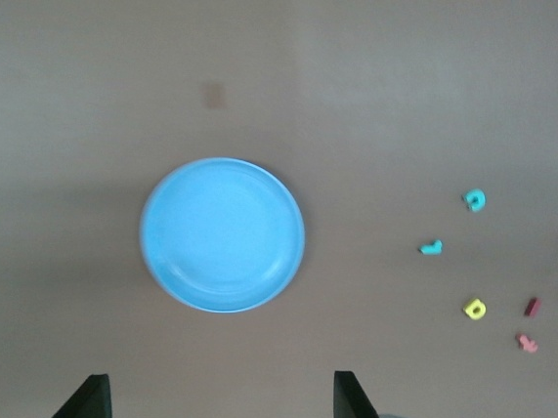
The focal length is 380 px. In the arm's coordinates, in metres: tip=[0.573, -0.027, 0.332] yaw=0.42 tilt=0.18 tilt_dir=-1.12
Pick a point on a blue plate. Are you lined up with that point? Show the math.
Blue plate: at (222, 234)
Going straight down, the gripper lands at: (238, 219)
Error right in the picture ≈ -0.021 m
Error up in the picture ≈ -0.019 m
Picture right, in the arm's axes = (cos(yaw), sin(yaw)) = (cos(0.42), sin(0.42)) = (0.913, 0.408)
Picture up, in the arm's axes = (-sin(yaw), cos(yaw)) = (-0.408, 0.913)
Move = error right × picture right + error up × picture up = -0.021 × (0.913, 0.408) + (-0.019) × (-0.408, 0.913) = (-0.011, -0.026) m
Goal = tip + move = (0.573, -0.027) + (-0.011, -0.026) = (0.562, -0.053) m
Distance to move = √((-0.011)² + (-0.026)²) = 0.028 m
Lined up (within 0.02 m)? 0.028 ≥ 0.02, so no
